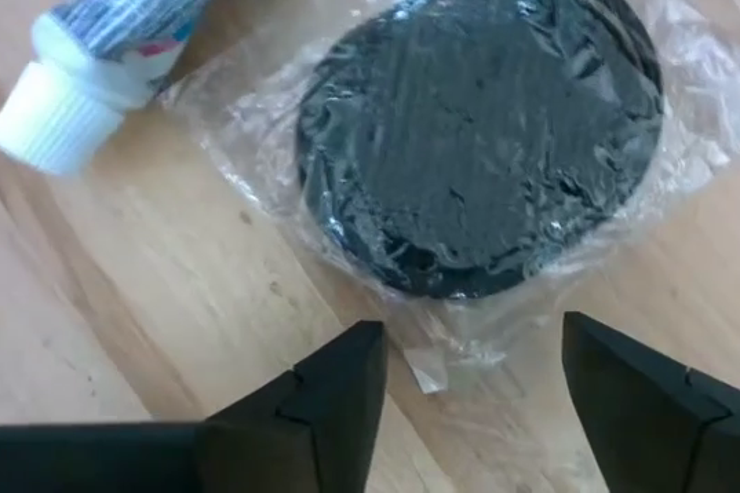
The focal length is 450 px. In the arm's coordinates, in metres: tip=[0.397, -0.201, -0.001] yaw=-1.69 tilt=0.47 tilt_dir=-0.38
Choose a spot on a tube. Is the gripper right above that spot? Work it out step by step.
Tube: pixel (109, 39)
Spot straight below the gripper: (468, 326)
Gap right in the image ≈ -0.073 m
Gap up in the image ≈ 0.057 m
Image right, in the arm's axes = (cos(yaw), sin(yaw)) = (cos(-1.69), sin(-1.69)) = (-0.119, -0.993)
Image up, in the arm's axes = (-sin(yaw), cos(yaw)) = (0.993, -0.119)
Move = gap right × image right + gap up × image up = -0.073 × (-0.119, -0.993) + 0.057 × (0.993, -0.119) = (0.065, 0.066) m
Target = tip + move = (0.397, -0.201) + (0.065, 0.066) = (0.462, -0.135) m
Distance to move = √(0.065² + 0.066²) = 0.093 m
Lined up (within 0.02 m)? 0.093 ≥ 0.02, so no
